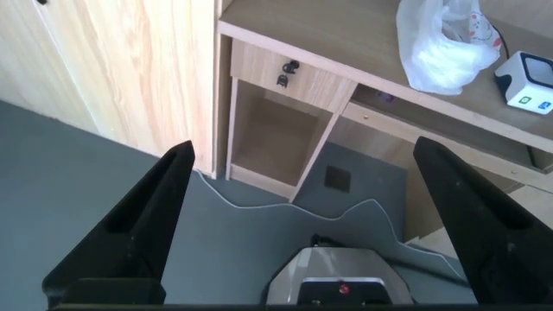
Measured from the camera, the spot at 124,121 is 96 centimetres away.
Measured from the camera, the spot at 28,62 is 86 centimetres away.
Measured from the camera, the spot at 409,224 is 117 centimetres away.
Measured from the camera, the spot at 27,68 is 89 centimetres away.
